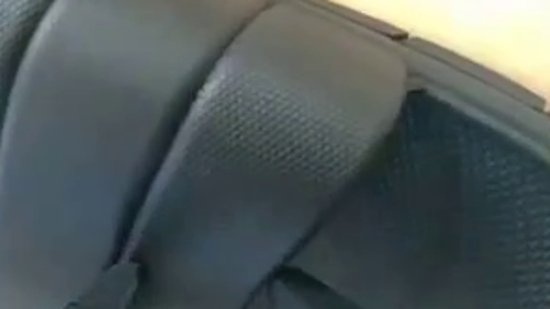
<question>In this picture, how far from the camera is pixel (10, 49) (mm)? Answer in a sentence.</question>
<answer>The z-distance from the camera to pixel (10, 49) is 106 mm.</answer>
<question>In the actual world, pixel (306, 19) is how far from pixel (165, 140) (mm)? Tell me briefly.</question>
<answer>Straight-line distance, pixel (306, 19) to pixel (165, 140): 32 mm.</answer>
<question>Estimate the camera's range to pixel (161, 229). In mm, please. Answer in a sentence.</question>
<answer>The camera's distance to pixel (161, 229) comes out to 105 mm.</answer>
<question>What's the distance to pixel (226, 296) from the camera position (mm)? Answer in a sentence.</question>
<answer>By my estimate, pixel (226, 296) is 105 mm from the camera.</answer>
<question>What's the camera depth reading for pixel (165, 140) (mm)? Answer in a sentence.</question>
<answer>The z-distance from the camera to pixel (165, 140) is 101 mm.</answer>
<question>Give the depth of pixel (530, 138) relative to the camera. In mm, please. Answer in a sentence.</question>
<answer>By my estimate, pixel (530, 138) is 104 mm from the camera.</answer>
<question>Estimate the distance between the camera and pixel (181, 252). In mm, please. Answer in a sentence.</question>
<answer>The camera sees pixel (181, 252) at a depth of 105 mm.</answer>
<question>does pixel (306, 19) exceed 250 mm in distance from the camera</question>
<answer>no</answer>
